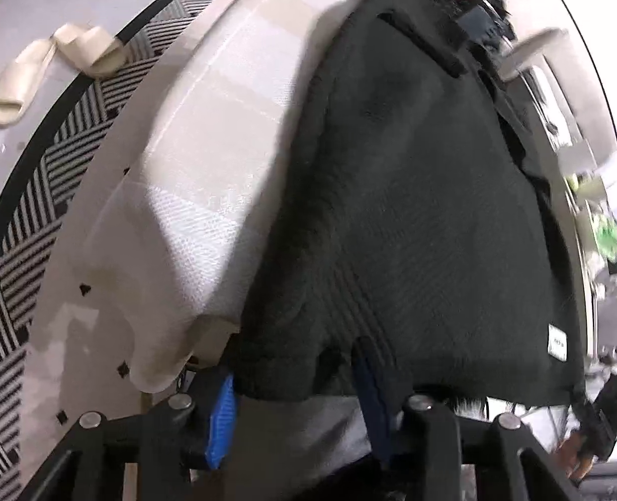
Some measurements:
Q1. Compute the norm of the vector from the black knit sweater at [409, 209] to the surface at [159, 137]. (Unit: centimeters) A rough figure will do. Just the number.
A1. 17

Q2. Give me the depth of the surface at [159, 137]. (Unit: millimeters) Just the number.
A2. 134

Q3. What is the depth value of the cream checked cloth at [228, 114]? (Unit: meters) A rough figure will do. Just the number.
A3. 0.16

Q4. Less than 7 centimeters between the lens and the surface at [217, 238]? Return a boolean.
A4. false

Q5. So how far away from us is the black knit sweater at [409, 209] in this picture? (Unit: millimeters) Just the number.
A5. 216

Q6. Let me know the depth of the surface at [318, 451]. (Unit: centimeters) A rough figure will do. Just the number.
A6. 24

